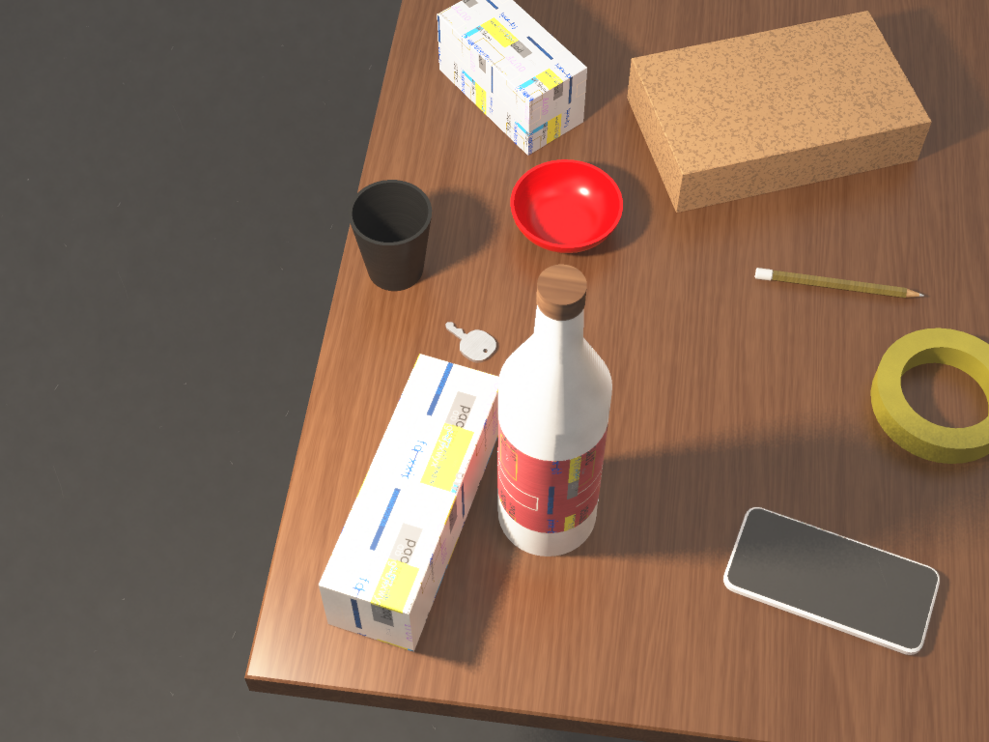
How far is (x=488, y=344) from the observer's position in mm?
1222

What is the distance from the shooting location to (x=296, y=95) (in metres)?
2.270

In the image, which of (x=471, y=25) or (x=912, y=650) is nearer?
(x=912, y=650)

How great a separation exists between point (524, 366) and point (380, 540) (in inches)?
7.41

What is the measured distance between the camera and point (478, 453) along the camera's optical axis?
111.3cm

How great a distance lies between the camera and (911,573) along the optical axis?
1107mm

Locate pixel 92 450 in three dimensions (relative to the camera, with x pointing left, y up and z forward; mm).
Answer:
(527, -104, 1937)

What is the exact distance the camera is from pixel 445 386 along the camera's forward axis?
1.120 m

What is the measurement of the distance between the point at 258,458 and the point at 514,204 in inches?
30.75

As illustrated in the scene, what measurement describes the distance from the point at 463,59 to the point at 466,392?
0.370 metres

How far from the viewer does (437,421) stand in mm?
1104

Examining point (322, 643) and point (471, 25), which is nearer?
point (322, 643)

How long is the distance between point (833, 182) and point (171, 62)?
1.314 metres

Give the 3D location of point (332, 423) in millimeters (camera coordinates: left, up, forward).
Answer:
(130, -42, 1186)

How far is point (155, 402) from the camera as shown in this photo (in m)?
1.976

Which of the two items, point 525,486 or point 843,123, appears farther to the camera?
point 843,123

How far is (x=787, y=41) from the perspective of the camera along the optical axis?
1338 mm
